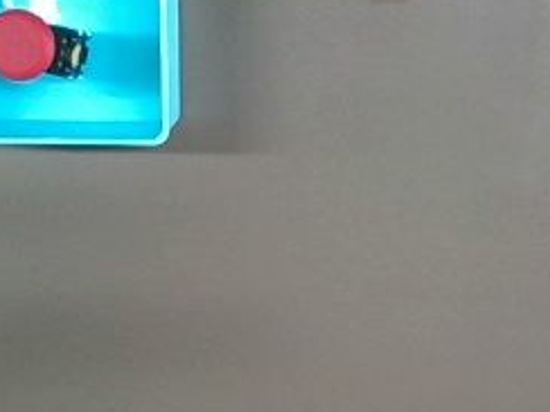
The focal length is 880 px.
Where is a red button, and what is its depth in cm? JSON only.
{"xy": [16, 41], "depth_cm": 46.9}
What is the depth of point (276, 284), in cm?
57.6
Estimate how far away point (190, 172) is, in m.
0.56
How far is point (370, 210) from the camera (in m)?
0.57
